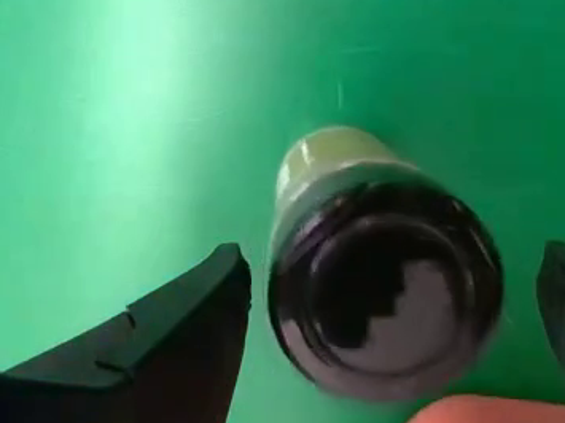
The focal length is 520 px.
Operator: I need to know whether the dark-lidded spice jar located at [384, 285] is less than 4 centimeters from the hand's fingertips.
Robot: Yep
